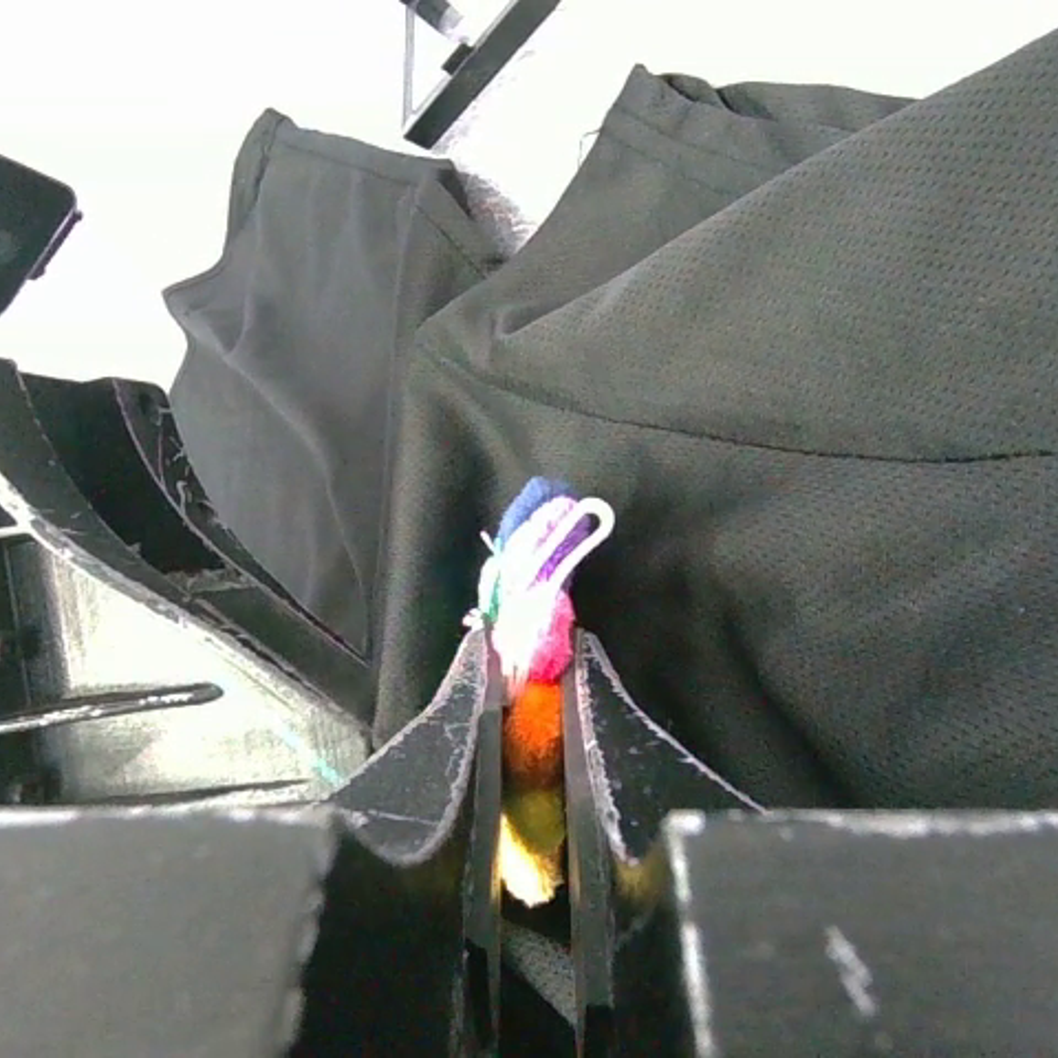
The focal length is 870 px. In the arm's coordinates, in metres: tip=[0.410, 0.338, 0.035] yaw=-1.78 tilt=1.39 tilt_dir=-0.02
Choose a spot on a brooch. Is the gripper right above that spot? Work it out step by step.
Brooch: at (538, 591)
Where the gripper would land: (623, 674)
Error right in the picture ≈ 0.012 m, after correcting for the viewing angle (in raw pixels, the point is left of the landing spot)
Error up in the picture ≈ 0.005 m
Picture right, in the arm's axes = (cos(yaw), sin(yaw)) = (cos(-1.78), sin(-1.78)) = (-0.208, -0.978)
Picture up, in the arm's axes = (-sin(yaw), cos(yaw)) = (0.978, -0.208)
Move = error right × picture right + error up × picture up = 0.012 × (-0.208, -0.978) + 0.005 × (0.978, -0.208) = (0.002, -0.013) m
Goal = tip + move = (0.410, 0.338) + (0.002, -0.013) = (0.412, 0.325) m
Distance to move = √(0.002² + (-0.013)²) = 0.013 m
Lined up (within 0.02 m)? 0.013 < 0.02, so yes
